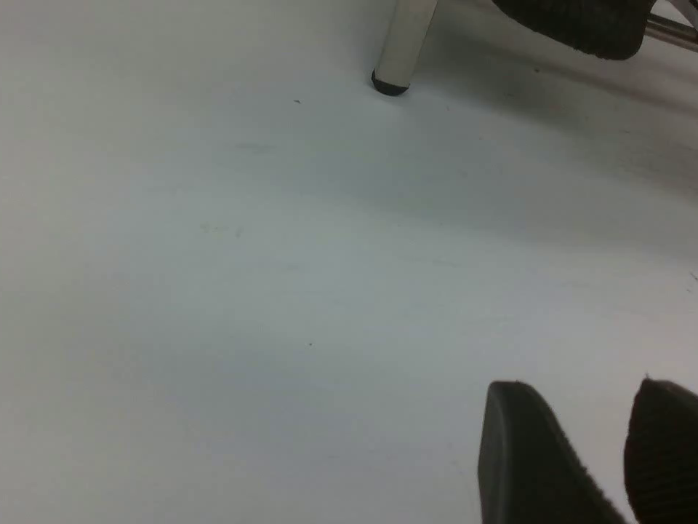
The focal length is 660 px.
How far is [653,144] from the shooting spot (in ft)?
1.412

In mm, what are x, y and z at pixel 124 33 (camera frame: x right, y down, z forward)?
(-122, -124, 356)

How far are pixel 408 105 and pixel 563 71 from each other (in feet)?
0.489

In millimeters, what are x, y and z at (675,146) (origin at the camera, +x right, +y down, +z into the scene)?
(211, -75, 435)

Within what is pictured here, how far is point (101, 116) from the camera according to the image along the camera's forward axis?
30.6 centimetres

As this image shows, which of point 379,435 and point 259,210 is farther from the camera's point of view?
point 259,210

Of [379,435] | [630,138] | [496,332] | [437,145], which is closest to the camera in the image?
[379,435]

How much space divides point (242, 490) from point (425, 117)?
244 mm

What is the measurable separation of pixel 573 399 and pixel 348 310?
0.097m

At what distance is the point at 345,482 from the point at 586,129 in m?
0.295

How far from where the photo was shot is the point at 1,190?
0.260 metres

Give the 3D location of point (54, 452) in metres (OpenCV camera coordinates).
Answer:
(-0.090, 0.058, 0.198)

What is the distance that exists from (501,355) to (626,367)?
59mm

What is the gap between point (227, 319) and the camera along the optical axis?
248mm

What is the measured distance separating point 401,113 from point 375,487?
0.732ft

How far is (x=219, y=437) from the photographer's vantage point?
21.6cm

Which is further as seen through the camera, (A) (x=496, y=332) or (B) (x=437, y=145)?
(B) (x=437, y=145)

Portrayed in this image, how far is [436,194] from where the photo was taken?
33.3 cm

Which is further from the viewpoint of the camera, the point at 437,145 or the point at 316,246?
the point at 437,145

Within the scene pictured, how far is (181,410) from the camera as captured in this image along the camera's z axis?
218 mm

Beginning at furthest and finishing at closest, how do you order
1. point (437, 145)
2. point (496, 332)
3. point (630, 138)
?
point (630, 138) > point (437, 145) > point (496, 332)

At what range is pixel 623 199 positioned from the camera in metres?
0.376

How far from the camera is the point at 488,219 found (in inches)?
13.03
